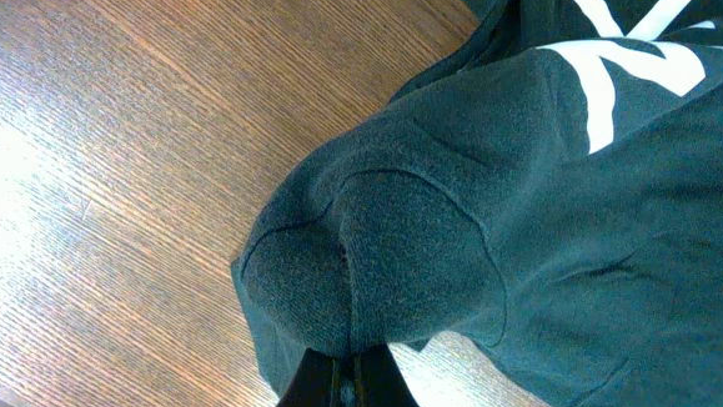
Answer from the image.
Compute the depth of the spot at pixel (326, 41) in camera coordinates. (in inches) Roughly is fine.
Approximately 8 in.
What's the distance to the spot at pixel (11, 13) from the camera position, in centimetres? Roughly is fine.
Depth: 19 cm.
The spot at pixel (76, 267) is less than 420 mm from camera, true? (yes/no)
yes
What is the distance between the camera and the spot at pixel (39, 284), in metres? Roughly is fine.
The spot at pixel (39, 284) sits about 0.20 m away.
